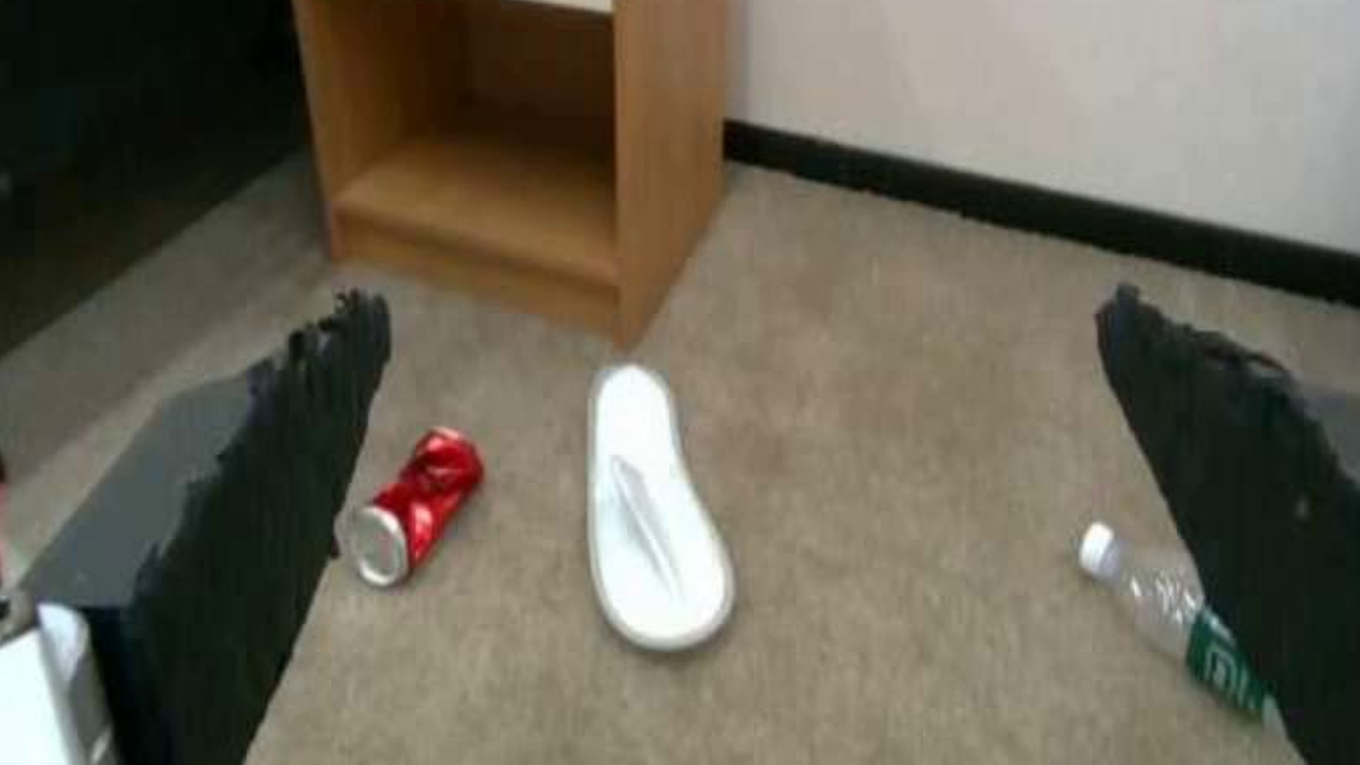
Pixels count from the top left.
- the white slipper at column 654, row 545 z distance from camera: 68 cm
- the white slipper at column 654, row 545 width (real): 9 cm
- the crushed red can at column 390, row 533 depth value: 67 cm
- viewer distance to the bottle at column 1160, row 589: 65 cm
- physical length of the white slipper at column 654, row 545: 25 cm
